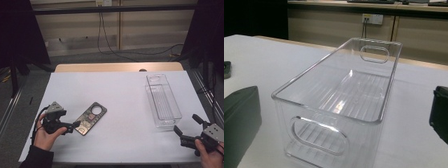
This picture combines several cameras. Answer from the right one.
Between the surface at x=428, y=121 and the surface at x=283, y=6, the distance is 141.5 cm.
Straight-line distance, the surface at x=290, y=85 to the surface at x=362, y=20: 145.1 cm.
Seen from the camera, the surface at x=362, y=20 lies at a depth of 149.3 cm.
The segment joining the surface at x=413, y=13 and the surface at x=427, y=108 has a length of 95.3 cm.
From where the picture was taken, the surface at x=296, y=117 is about 14.9 cm away.
The distance from the camera to the surface at x=427, y=108 is 27.2 cm.
